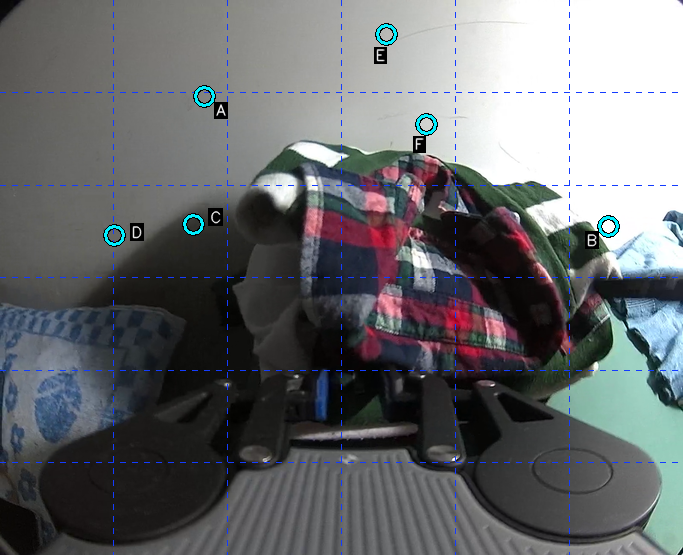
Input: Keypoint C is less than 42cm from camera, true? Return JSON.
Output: {"value": true}
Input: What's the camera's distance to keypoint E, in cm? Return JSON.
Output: {"value_cm": 21.2}
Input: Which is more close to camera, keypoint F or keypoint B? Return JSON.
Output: {"value": "keypoint F"}
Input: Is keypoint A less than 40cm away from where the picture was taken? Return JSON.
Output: {"value": true}
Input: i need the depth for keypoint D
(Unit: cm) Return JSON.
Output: {"value_cm": 29.4}
